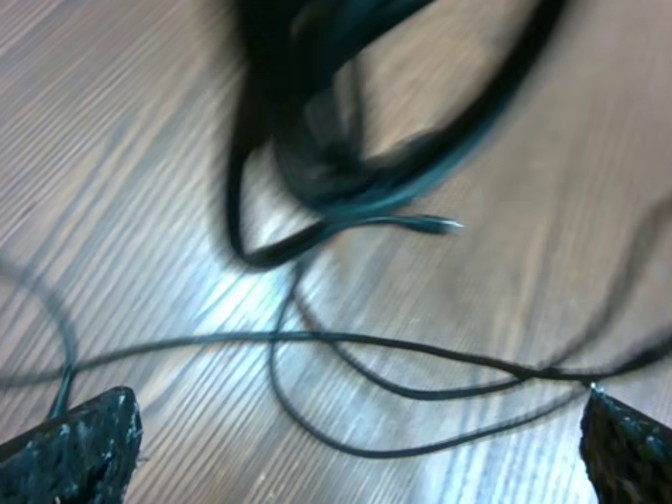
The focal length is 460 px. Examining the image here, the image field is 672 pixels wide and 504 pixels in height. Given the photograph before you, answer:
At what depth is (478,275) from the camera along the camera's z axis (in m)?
0.307

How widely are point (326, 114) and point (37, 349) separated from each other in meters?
0.233

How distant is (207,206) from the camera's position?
0.303 meters

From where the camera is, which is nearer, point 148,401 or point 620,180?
point 148,401

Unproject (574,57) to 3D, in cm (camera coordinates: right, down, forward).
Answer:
(20.4, -16.7, 37.7)

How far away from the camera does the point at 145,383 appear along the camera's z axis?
0.267 m

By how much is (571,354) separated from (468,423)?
0.087 m

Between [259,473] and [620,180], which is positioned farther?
[620,180]

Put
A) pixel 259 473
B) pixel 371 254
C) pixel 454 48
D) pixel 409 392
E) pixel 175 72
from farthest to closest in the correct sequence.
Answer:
pixel 454 48 > pixel 175 72 > pixel 371 254 > pixel 409 392 > pixel 259 473

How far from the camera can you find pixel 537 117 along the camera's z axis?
35.3cm

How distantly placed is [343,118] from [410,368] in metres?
0.181

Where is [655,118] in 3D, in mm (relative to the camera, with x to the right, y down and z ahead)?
(270, -112, 366)

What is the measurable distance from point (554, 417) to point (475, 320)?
78mm

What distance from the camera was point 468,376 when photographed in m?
0.285

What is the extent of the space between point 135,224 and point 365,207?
147 millimetres

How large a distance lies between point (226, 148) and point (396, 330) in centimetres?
16.7

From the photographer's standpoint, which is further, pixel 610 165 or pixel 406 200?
pixel 610 165

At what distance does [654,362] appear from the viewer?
30.0 centimetres

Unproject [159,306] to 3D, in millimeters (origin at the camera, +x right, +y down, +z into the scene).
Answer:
(-105, 32, 281)

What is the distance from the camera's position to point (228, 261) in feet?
0.962

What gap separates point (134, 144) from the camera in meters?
0.311

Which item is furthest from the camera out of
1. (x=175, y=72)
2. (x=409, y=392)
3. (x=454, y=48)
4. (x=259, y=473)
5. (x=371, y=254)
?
(x=454, y=48)

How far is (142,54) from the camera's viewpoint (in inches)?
13.13
